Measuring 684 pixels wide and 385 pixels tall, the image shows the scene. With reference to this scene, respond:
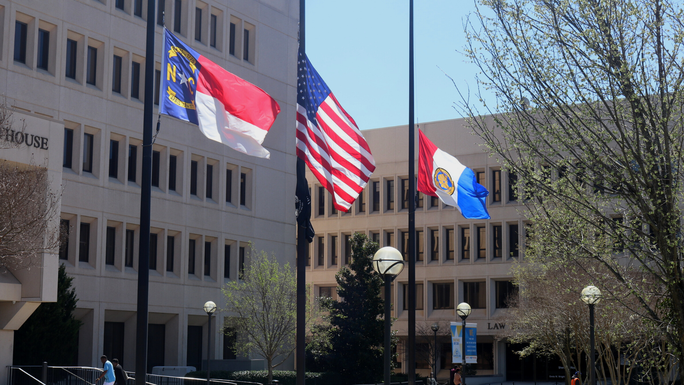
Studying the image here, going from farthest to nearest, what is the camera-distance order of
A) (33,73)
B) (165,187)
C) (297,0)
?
(297,0) → (165,187) → (33,73)

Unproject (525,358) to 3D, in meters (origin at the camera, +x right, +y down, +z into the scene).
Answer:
(13.66, 12.33, 55.19)

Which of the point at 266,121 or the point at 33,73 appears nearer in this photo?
the point at 266,121

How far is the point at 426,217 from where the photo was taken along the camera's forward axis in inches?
2311

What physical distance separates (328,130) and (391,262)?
2.90 meters

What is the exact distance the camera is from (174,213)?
121 ft

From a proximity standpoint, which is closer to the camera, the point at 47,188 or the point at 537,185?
the point at 537,185

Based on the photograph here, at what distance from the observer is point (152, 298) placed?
35.3 meters

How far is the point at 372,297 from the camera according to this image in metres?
38.6

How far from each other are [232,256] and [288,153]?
7.23m

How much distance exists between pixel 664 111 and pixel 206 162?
3059 cm

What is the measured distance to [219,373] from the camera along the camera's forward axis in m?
34.7

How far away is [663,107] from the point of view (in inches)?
420

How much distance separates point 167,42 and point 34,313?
56.7 feet

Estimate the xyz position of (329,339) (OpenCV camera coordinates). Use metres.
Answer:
(-0.63, 7.53, 37.84)

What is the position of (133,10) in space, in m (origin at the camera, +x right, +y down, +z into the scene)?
(-10.02, -8.76, 35.59)

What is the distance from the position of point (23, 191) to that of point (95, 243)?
16677 millimetres

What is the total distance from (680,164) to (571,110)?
1.89m

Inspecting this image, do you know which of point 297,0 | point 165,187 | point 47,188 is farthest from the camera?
point 297,0

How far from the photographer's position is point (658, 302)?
599 inches

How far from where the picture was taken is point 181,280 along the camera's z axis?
122ft

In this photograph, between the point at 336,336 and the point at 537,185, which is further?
the point at 336,336

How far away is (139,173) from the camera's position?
35.6 meters
